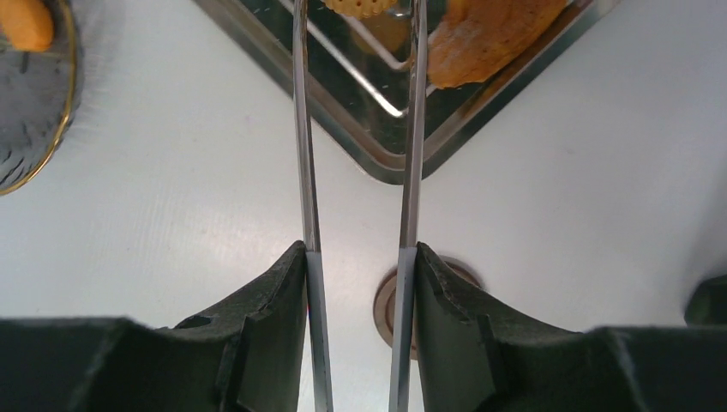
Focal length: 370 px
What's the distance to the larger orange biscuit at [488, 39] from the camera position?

~8.8 in

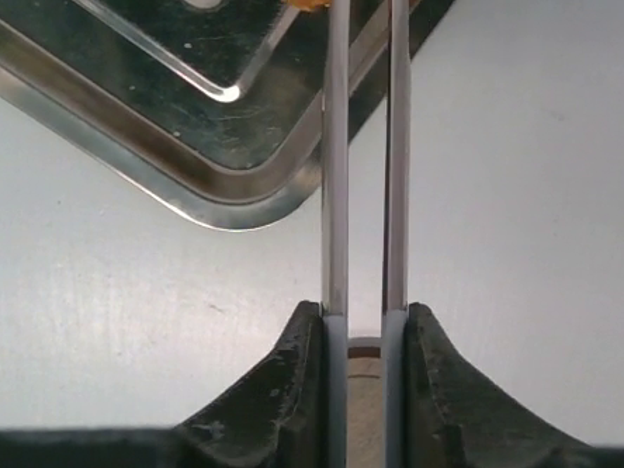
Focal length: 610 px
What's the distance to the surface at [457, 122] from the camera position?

~8.6 in

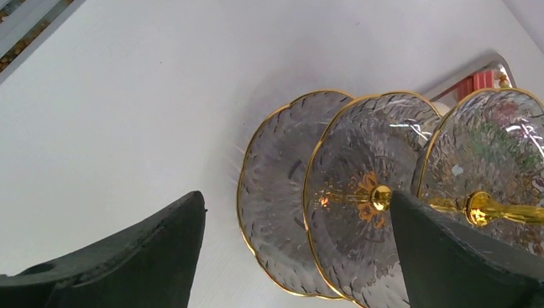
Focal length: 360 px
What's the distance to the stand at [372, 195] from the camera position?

~10.8 in

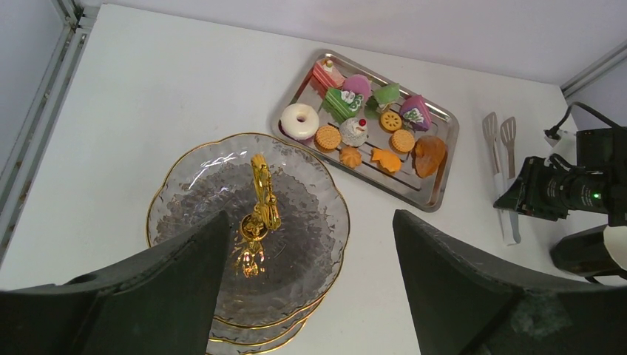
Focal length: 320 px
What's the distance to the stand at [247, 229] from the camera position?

~10.4 in

